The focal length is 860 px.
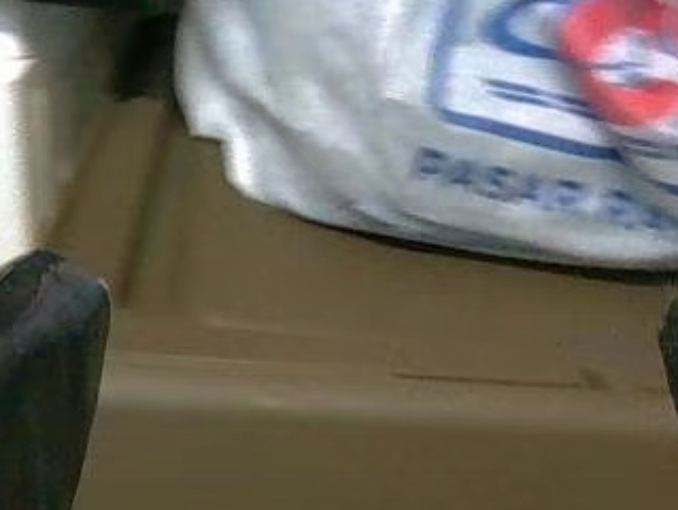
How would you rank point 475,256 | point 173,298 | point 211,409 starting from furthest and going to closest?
1. point 475,256
2. point 173,298
3. point 211,409

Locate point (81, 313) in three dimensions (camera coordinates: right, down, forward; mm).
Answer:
(-26, 6, 87)

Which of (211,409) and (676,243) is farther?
(676,243)

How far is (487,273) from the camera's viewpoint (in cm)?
36.8

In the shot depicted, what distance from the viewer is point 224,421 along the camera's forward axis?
0.26 m

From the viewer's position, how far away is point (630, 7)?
328mm

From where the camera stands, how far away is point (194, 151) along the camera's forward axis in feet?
1.38

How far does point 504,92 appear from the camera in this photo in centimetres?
34.5

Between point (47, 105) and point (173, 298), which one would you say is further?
point (47, 105)

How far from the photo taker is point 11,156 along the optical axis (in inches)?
15.75

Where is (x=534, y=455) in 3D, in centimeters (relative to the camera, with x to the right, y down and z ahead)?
(6.1, 6.3, 26.9)

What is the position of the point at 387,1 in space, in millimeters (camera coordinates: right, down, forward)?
(19, -99, 336)

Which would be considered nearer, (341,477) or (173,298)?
(341,477)

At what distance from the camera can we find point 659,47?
32.7 centimetres

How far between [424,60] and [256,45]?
0.09 meters

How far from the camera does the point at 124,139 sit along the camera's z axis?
1.297 feet

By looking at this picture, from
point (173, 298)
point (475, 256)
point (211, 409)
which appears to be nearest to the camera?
point (211, 409)

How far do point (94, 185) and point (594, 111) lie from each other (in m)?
0.20

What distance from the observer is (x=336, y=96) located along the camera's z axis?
34.9 centimetres

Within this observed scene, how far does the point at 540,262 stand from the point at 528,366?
0.337 feet

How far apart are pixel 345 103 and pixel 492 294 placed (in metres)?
0.10

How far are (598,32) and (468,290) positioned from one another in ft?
0.37

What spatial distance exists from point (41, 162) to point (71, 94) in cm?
4.2
